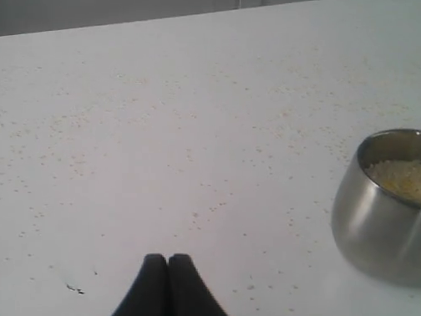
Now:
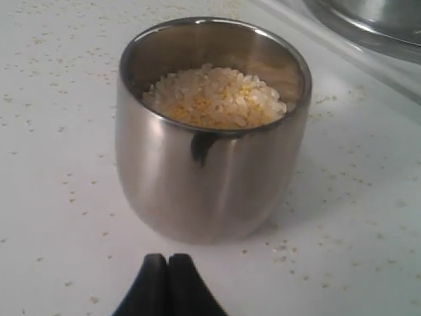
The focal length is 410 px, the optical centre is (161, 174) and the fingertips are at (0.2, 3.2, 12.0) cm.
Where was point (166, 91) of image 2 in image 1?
[382, 171]
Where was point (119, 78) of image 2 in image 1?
[356, 156]
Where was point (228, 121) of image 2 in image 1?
out of view
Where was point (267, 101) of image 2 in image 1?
out of view
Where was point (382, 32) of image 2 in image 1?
out of view
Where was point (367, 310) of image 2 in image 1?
out of view
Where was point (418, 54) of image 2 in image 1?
out of view
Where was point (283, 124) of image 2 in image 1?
out of view
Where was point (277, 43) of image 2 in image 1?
out of view
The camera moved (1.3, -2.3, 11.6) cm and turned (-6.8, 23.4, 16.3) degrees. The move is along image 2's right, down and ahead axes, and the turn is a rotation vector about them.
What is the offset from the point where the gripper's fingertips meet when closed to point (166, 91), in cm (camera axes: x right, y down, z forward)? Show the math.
Match in image 1: (382, 171)
Lens distortion: small, but the shift is too small to rely on once the turn is undone
Depth by eye ≈ 17.1 cm
Right of the camera = (x − centre x) × depth / focal length = (166 − 161) × 17.1 / 410 = 0.2 cm
Down from the camera = (y − centre y) × depth / focal length = (91 − 174) × 17.1 / 410 = -3.5 cm
From the fingertips = (right, down, depth) − fingertips = (0.2, -3.5, 17.1) − (0.2, 3.2, 12.0) = (0.0, -6.7, 5.1) cm
Between the fingers? no
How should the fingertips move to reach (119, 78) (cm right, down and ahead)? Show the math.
Match in image 1: (356, 156)
Lens distortion: too large to triangulate
Depth by eye ≈ 14.6 cm
Right of the camera = (x − centre x) × depth / focal length = (119 − 161) × 14.6 / 410 = -1.5 cm
Down from the camera = (y − centre y) × depth / focal length = (78 − 174) × 14.6 / 410 = -3.4 cm
From the fingertips = (right, down, depth) − fingertips = (-1.5, -3.4, 14.6) − (0.2, 3.2, 12.0) = (-1.7, -6.6, 2.6) cm
Between the fingers? no
